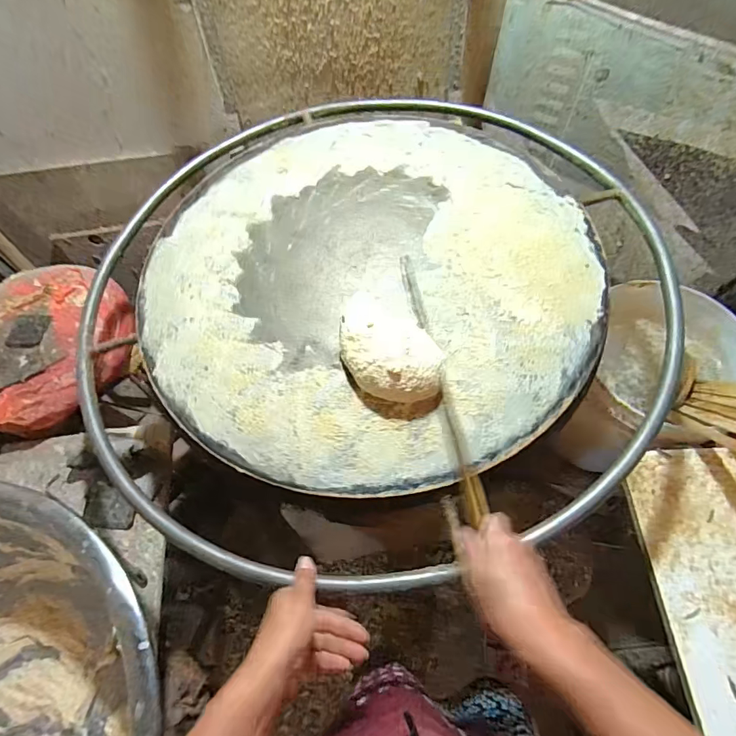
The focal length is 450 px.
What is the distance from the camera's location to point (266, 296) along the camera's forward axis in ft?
2.015

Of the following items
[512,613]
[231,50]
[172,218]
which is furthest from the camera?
[231,50]

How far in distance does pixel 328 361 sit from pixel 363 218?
240 mm

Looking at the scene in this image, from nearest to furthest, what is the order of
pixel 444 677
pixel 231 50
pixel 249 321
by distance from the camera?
pixel 249 321 < pixel 231 50 < pixel 444 677

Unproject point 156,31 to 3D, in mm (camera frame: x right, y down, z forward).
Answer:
(-385, -612, 820)

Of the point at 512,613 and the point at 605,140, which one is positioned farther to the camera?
the point at 605,140

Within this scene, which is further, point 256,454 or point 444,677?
point 444,677

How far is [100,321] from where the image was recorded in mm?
784

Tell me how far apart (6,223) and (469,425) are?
3.807 ft

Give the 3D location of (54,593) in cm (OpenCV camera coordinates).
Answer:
(-44.9, 32.3, 64.6)

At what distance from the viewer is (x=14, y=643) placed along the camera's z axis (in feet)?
2.035

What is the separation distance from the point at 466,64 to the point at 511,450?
0.842 m

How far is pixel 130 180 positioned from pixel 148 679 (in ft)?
3.270

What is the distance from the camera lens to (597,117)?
0.850 metres

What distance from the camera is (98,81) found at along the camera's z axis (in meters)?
0.843

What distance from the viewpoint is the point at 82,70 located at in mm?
847

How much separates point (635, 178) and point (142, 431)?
40.71 inches

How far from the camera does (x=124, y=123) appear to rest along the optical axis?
0.932 m

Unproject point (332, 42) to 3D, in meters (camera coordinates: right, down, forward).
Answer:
(-0.066, -0.614, 0.850)

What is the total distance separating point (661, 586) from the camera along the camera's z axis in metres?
0.586

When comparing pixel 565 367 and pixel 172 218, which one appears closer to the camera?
pixel 565 367

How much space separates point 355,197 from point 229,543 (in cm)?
87.1

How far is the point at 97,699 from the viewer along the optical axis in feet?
1.930
